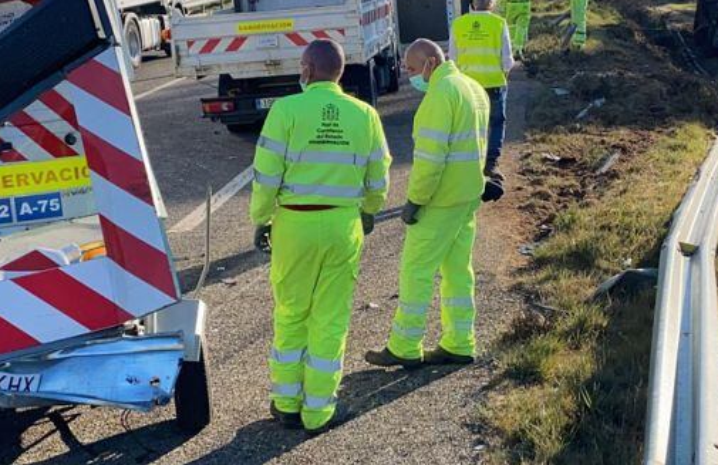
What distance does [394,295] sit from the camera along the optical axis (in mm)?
6352

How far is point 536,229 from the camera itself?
7810 millimetres

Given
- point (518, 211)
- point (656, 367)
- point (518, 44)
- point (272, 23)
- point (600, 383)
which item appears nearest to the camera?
point (656, 367)

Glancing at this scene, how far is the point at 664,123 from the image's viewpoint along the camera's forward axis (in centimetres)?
1195

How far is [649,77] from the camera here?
14839mm

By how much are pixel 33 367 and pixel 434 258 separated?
7.02 ft

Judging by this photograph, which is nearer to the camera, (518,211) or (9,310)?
(9,310)

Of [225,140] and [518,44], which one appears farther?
[518,44]

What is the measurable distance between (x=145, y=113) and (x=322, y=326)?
918 centimetres

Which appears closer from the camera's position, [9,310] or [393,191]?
[9,310]

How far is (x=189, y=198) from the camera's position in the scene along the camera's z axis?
29.0ft

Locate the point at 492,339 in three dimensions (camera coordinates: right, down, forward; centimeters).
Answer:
(74, 59, 554)

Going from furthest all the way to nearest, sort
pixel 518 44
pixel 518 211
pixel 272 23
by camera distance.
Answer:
pixel 518 44 > pixel 272 23 > pixel 518 211

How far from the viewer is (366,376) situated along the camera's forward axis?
5.17 metres

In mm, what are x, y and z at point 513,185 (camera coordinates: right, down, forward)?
(1443, -443, 9197)

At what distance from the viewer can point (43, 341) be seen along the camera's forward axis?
13.1 ft

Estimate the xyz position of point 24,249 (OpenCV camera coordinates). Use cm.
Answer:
(-184, 9, 544)

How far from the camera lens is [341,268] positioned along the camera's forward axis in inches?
175

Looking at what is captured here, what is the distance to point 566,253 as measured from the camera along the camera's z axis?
6.84 m

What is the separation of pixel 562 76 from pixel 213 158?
702 cm

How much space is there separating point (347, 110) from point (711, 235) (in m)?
2.76

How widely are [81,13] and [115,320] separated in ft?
4.15

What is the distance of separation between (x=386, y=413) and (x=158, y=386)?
3.90 ft
